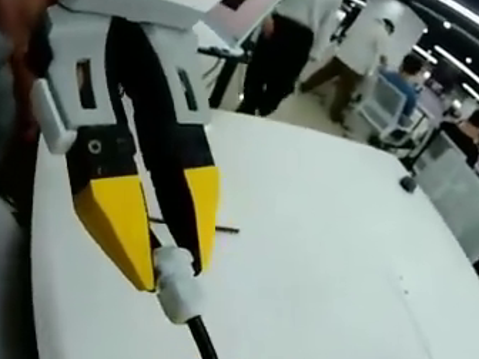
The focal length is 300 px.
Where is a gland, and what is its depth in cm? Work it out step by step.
Position in the image: (174, 284)
Opposite edges: (165, 247), (187, 321)
Size in pixels = √((187 - 165)² + (321 - 247)²) = 77 px
Real size ≈ 3.3 cm
Depth = focal length · real size / size in pixels = 300 · 3.3 / 77 = 12.9 cm
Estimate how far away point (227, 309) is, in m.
0.34
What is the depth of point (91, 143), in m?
0.11
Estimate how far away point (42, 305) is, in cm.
26.0
